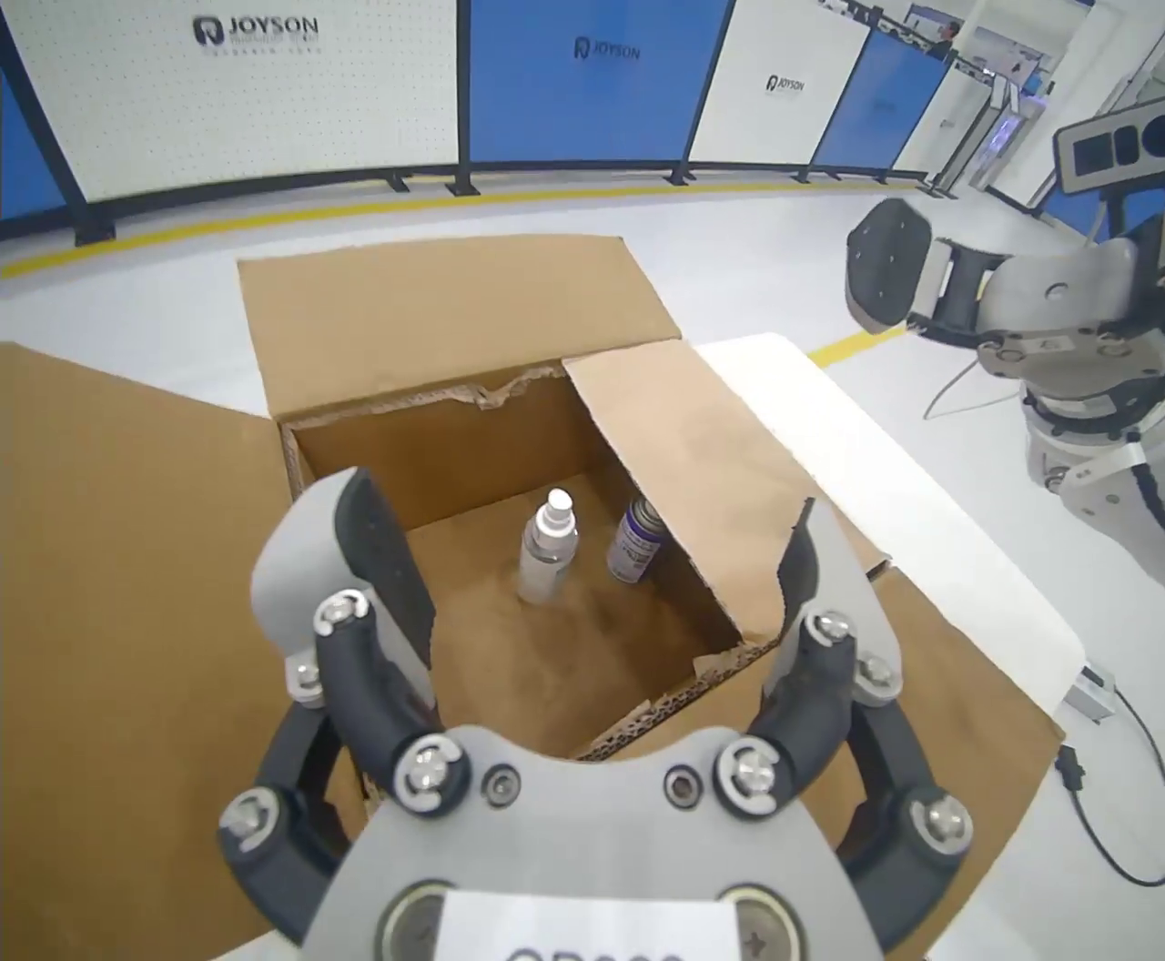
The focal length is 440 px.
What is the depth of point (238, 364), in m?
1.219
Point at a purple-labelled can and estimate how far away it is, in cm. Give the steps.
Pixel: (639, 545)
Endpoints: (617, 529), (655, 553)
Apparent span = sqrt((655 - 617)^2 + (553 - 529)^2) = 45 px
Physical span ≈ 3.6 cm
Distance from the camera = focal length * physical span / apparent span = 440 * 3.6 / 45 = 35.2 cm
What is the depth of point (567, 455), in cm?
42.3
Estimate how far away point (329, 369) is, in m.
0.262
